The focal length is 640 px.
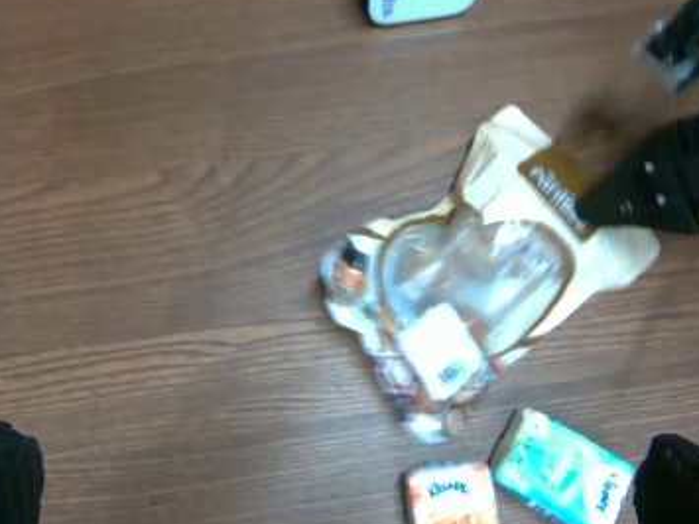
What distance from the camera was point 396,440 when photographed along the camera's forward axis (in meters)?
0.424

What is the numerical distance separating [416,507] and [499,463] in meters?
0.059

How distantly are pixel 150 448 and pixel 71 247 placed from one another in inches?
5.91

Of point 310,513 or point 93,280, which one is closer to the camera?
point 310,513

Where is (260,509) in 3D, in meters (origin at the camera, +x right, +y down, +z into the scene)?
(-0.056, 0.155, 0.407)

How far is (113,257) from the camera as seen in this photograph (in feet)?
1.461

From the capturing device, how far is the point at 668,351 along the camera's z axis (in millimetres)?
452

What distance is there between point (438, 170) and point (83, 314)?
27.2 centimetres

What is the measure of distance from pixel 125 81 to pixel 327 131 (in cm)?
16.2

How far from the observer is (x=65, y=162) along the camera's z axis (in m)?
0.462

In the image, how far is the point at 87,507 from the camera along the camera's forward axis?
15.76 inches

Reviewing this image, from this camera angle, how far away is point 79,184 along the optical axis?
1.502 feet

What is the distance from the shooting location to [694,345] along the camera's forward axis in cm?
45.4

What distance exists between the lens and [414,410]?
429 mm

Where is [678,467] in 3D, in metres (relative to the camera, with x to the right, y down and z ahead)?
(0.044, 0.028, 0.088)

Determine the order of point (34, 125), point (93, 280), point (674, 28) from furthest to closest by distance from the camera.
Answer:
point (34, 125) → point (93, 280) → point (674, 28)

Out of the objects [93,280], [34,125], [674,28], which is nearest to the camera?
[674,28]

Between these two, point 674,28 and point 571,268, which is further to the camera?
point 571,268

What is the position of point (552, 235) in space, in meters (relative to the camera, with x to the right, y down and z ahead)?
(0.137, -0.018, 0.436)

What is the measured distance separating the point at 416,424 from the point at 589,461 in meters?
0.108

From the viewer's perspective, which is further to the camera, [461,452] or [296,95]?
[296,95]

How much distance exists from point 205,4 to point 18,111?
0.550 feet

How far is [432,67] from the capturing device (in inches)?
19.81
